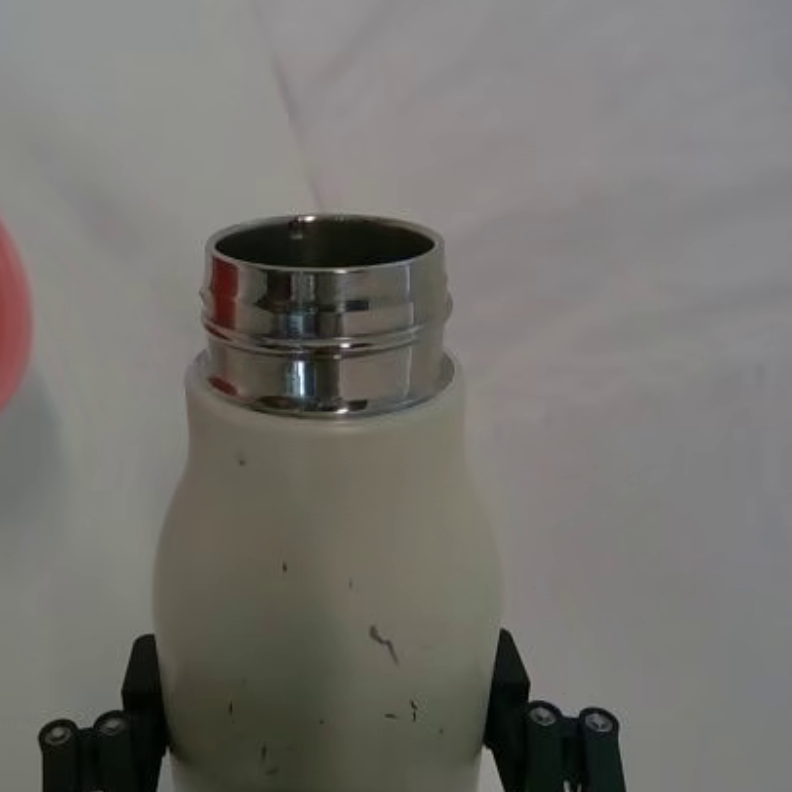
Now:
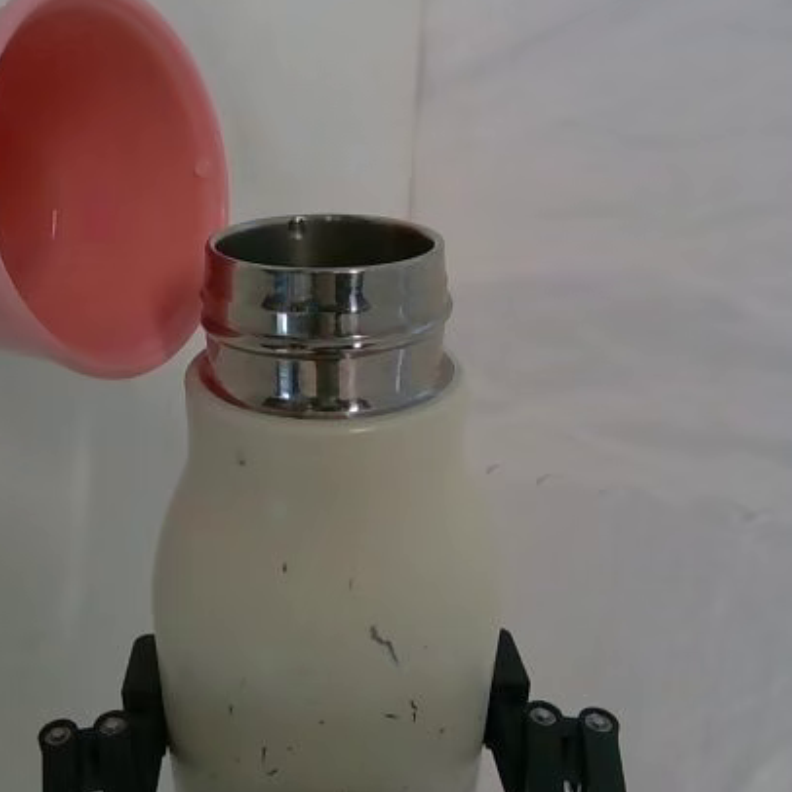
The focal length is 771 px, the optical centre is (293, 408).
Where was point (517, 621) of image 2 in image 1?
[584, 570]
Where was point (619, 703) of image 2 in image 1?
[717, 613]
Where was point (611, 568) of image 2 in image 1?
[651, 481]
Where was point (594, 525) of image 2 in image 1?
[616, 446]
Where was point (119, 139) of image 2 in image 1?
out of view
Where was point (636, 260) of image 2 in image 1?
[547, 178]
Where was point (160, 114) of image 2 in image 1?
out of view
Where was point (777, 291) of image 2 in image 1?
[690, 150]
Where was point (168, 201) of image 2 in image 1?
out of view
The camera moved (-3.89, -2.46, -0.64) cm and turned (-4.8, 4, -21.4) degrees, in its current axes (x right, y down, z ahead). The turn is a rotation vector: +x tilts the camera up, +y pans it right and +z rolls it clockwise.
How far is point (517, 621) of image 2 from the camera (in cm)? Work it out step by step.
Same point in image 1: (584, 570)
Lens distortion: small
Without the rotation = (584, 570) rotated by (4.8, -4, 21.4) degrees = (457, 583)
Disparity in x = 457 - 517 = -60 px
Pixels from centre = 457 - 293 = 164 px
Depth = (focal length · move right - pixels from centre · move ahead) / disparity = (771 · (-3.89) - 164 · (-0.64)) / (-60) = (-2999.19 - (-104.96)) / (-60) = -2894.23 / (-60) = 48.2 cm
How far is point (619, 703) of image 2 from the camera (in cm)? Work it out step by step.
Same point in image 1: (717, 613)
Lens distortion: small
Without the rotation = (717, 613) rotated by (4.8, -4, 21.4) degrees = (556, 664)
Disparity in x = 556 - 619 = -63 px
Pixels from centre = 556 - 293 = 263 px
Depth = (focal length · move right - pixels from centre · move ahead) / disparity = (771 · (-3.89) - 263 · (-0.64)) / (-63) = (-2999.19 - (-168.32)) / (-63) = -2830.87 / (-63) = 44.9 cm
